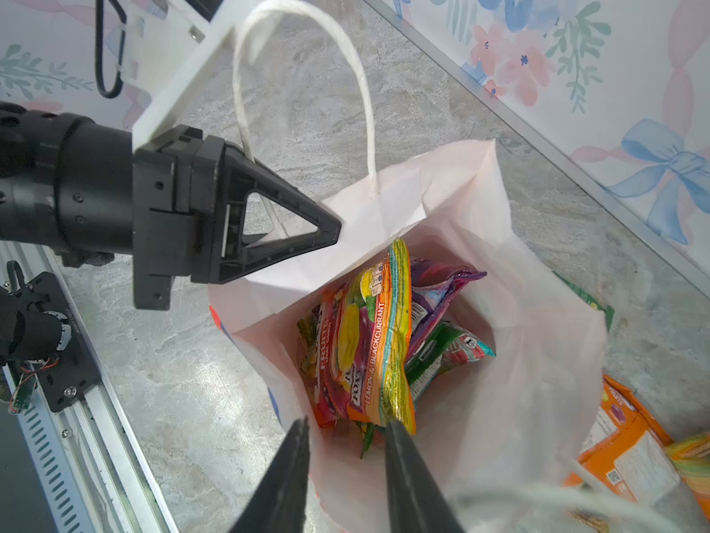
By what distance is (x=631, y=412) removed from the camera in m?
0.35

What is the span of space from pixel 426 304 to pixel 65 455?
516mm

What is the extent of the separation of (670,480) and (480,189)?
0.40 m

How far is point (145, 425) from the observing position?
399mm

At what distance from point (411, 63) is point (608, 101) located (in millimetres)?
302

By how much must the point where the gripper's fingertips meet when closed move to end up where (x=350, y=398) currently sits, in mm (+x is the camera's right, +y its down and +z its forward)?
(0, 46, 140)

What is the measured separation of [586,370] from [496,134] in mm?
432

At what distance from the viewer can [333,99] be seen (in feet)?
1.72

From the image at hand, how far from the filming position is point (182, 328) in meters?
0.43

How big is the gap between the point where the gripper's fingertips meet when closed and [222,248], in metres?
0.11

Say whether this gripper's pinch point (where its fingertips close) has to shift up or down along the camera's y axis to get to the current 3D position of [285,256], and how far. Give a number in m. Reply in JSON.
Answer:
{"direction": "up", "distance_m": 0.056}

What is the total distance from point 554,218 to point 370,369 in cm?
38.7

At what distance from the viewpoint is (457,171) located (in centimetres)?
18.6

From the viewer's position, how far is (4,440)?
0.40 m

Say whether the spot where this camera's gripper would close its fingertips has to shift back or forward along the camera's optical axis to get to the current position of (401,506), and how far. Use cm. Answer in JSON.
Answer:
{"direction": "back", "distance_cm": 2.5}

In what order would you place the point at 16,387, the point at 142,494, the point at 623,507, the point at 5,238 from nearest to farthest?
the point at 5,238 → the point at 623,507 → the point at 142,494 → the point at 16,387

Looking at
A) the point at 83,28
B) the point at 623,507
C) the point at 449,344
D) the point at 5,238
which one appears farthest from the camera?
the point at 83,28

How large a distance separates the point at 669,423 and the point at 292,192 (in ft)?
1.67

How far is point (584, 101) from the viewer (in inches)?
16.73

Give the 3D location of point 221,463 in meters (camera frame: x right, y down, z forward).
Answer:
(-0.174, 0.239, 0.383)

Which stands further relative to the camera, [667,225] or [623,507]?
[667,225]

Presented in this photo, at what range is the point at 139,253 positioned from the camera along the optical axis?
0.12 m

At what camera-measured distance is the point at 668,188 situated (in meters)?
0.41

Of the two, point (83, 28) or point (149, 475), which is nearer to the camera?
point (149, 475)

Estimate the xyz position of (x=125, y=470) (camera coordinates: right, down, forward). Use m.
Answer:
(-0.303, 0.252, 0.386)

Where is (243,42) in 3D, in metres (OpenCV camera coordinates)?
(-0.047, -0.088, 0.125)

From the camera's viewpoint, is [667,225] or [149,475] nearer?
[149,475]
